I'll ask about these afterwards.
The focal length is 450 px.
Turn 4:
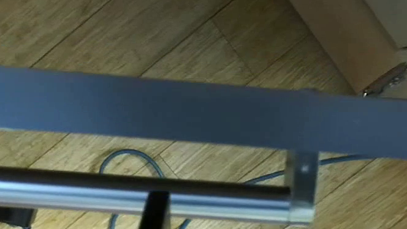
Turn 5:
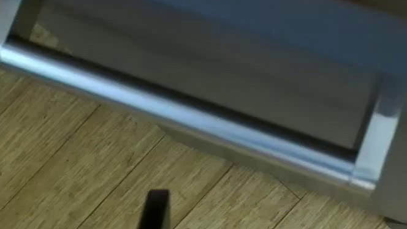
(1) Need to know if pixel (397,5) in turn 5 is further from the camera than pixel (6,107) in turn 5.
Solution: no
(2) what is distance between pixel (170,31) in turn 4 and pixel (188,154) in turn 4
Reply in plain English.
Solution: The distance is about 9.3 in.
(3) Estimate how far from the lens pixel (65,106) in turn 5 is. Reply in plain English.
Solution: Around 35.4 in.
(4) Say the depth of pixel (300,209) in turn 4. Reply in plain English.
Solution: The depth is 7.1 in.
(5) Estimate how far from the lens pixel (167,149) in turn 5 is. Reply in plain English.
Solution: Around 34.4 in.
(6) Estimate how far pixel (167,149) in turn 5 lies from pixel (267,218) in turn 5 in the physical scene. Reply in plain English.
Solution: Around 9.2 in, point to point.
